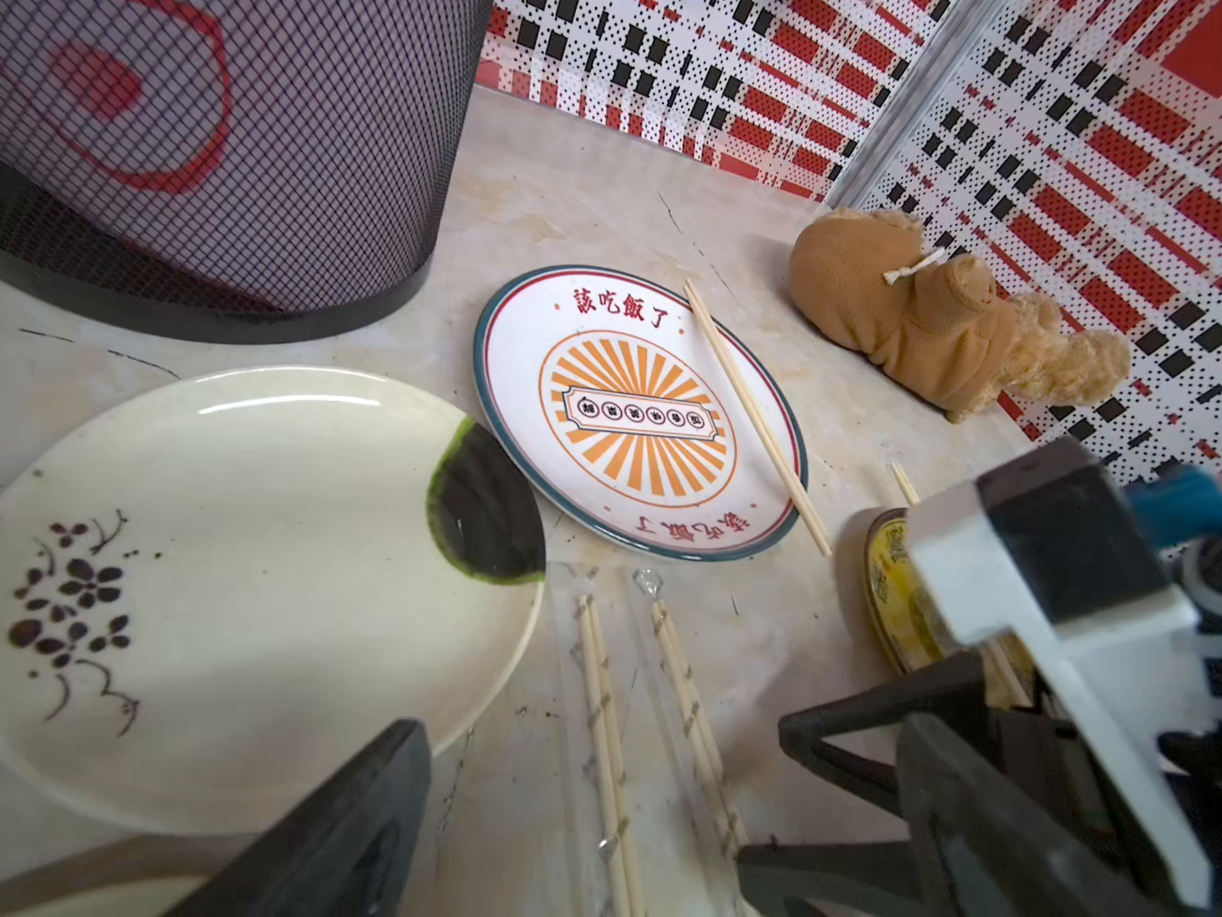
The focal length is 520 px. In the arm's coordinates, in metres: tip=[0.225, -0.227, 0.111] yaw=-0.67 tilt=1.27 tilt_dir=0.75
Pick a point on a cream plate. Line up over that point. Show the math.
Cream plate: pixel (236, 571)
Where the gripper would land: (519, 844)
Error right in the picture ≈ -0.105 m
Error up in the picture ≈ 0.061 m
Picture right, in the arm's axes = (cos(yaw), sin(yaw)) = (cos(-0.67), sin(-0.67)) = (0.784, -0.621)
Picture up, in the arm's axes = (-sin(yaw), cos(yaw)) = (0.621, 0.784)
Move = error right × picture right + error up × picture up = -0.105 × (0.784, -0.621) + 0.061 × (0.621, 0.784) = (-0.044, 0.113) m
New position = tip + move = (0.225, -0.227) + (-0.044, 0.113) = (0.181, -0.114) m
Distance to move = √((-0.044)² + 0.113²) = 0.121 m
Lined up already (within 0.02 m)? 0.121 ≥ 0.02, so no
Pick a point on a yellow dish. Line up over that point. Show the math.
Yellow dish: pixel (884, 587)
Where the gripper would land: (519, 844)
Error right in the picture ≈ 0.194 m
Error up in the picture ≈ 0.130 m
Picture right, in the arm's axes = (cos(yaw), sin(yaw)) = (cos(-0.67), sin(-0.67)) = (0.784, -0.621)
Picture up, in the arm's axes = (-sin(yaw), cos(yaw)) = (0.621, 0.784)
Move = error right × picture right + error up × picture up = 0.194 × (0.784, -0.621) + 0.130 × (0.621, 0.784) = (0.233, -0.019) m
New position = tip + move = (0.225, -0.227) + (0.233, -0.019) = (0.458, -0.246) m
Distance to move = √(0.233² + (-0.019)²) = 0.234 m
Lined up already (within 0.02 m)? 0.234 ≥ 0.02, so no
